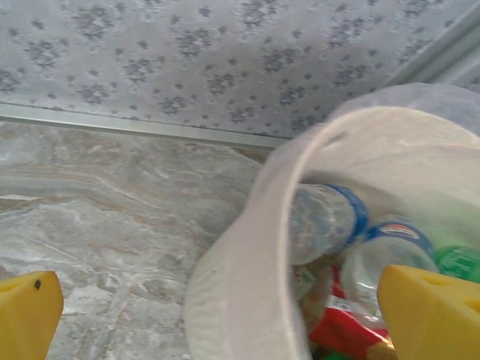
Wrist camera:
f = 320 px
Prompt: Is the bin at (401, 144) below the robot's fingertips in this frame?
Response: No.

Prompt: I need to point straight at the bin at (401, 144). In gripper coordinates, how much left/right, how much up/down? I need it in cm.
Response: Aligning the claw with the bin at (401, 144) in the gripper frame takes 16.2 cm to the right and 3.4 cm down.

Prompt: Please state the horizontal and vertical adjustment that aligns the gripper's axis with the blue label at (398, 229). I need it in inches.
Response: The alignment correction needed for the blue label at (398, 229) in the gripper's frame is 5.8 in to the right and 3.5 in down.

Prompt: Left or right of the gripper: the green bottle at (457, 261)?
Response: The green bottle at (457, 261)? right.

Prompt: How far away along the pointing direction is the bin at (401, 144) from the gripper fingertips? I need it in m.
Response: Around 0.191 m to go.

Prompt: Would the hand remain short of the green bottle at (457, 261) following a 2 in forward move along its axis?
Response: Yes.

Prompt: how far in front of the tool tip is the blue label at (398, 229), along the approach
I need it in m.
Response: 0.142 m ahead.

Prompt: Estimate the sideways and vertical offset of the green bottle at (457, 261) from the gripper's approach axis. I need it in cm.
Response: You'd move 20.5 cm to the right and 12.2 cm down.

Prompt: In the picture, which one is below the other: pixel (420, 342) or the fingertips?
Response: Pixel (420, 342) appears below the fingertips in the picture.

